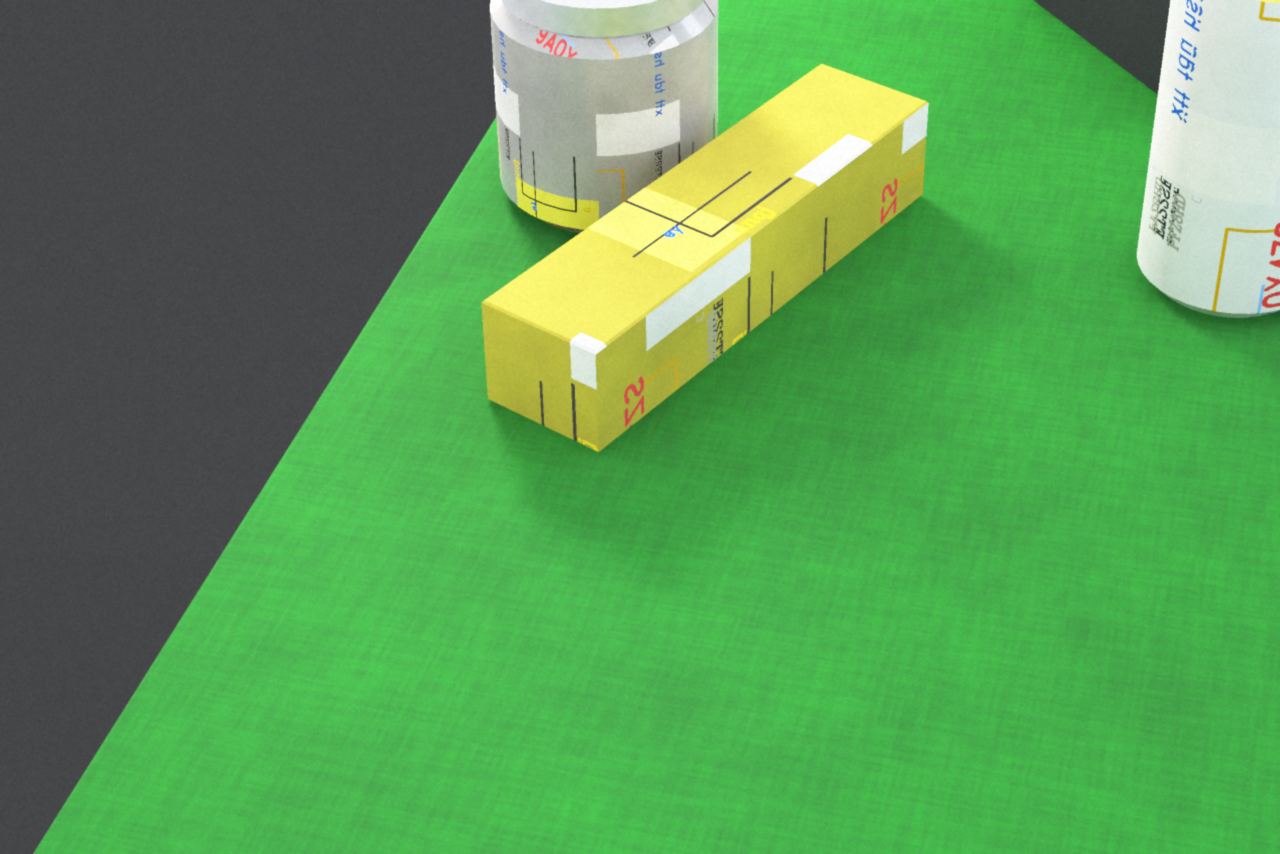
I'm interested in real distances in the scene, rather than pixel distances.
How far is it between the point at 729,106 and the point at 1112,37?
0.159 m

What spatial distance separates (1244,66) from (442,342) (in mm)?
281

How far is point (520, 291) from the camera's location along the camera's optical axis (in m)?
0.783

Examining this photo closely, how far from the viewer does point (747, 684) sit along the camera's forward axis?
2.283 ft

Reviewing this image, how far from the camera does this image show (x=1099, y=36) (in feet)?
3.212

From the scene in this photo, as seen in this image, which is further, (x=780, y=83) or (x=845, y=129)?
(x=780, y=83)

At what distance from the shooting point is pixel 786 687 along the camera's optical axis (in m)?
0.695

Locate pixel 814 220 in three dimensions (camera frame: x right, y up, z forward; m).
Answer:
(0.061, 0.072, 0.839)

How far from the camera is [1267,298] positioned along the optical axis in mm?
823

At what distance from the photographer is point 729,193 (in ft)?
2.714

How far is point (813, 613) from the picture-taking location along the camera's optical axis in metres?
0.719

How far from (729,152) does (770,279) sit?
0.051m

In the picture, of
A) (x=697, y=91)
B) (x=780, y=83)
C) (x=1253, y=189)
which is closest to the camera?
(x=1253, y=189)

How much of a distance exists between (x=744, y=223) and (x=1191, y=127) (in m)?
0.150

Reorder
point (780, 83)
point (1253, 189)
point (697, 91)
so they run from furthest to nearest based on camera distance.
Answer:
point (780, 83) → point (697, 91) → point (1253, 189)

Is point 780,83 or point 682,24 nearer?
point 682,24

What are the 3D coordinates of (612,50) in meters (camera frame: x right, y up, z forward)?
(-0.009, 0.130, 0.830)

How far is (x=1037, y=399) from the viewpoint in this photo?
800 millimetres

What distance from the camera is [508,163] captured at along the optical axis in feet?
2.892

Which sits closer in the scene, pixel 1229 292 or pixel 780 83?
pixel 1229 292

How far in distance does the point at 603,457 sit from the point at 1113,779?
0.203m

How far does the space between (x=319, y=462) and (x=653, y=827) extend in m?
0.192

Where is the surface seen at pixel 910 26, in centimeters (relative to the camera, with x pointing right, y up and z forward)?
(11.2, 16.6, 100.2)
